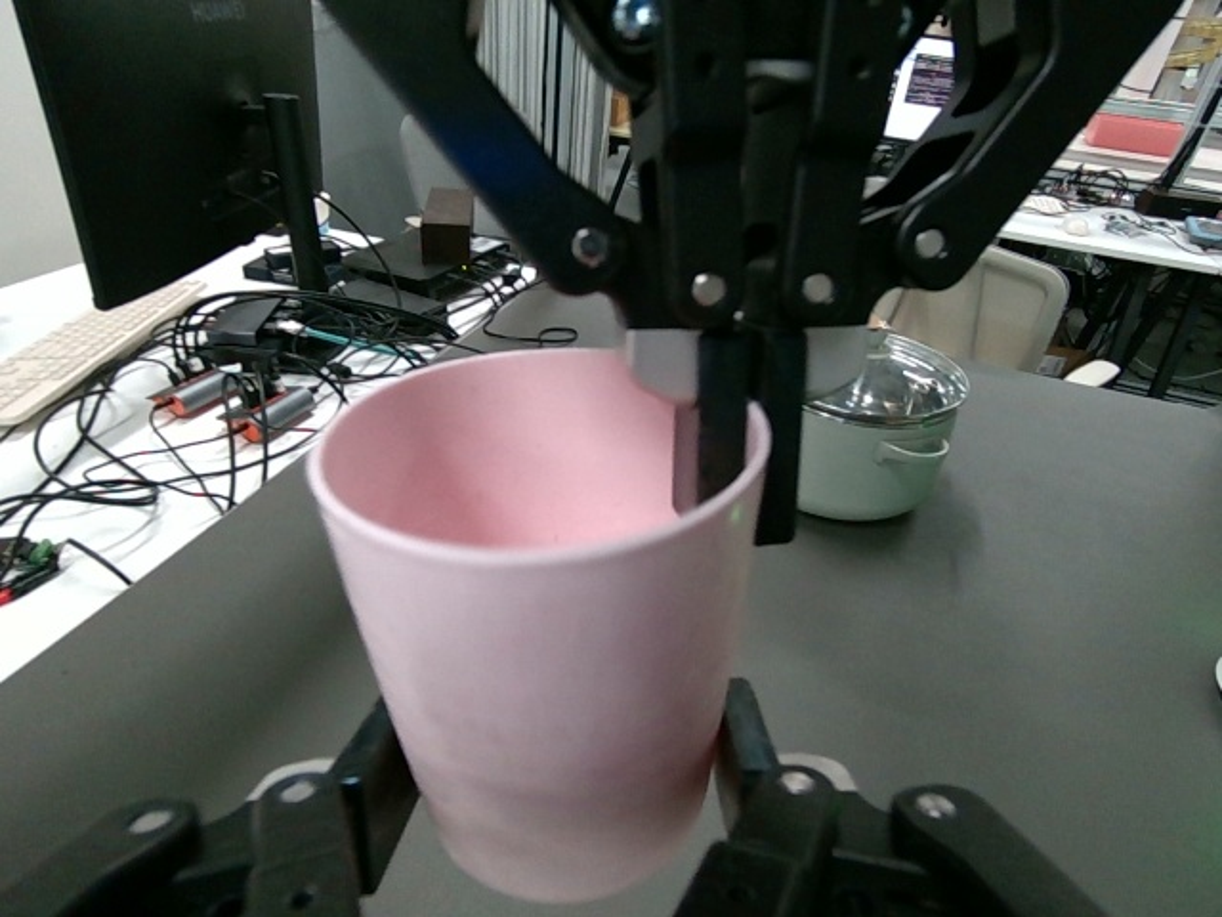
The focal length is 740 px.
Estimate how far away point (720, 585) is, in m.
0.101
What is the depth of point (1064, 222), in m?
2.132
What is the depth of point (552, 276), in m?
0.117
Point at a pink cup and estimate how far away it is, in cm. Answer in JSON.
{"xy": [548, 616], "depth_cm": 8.7}
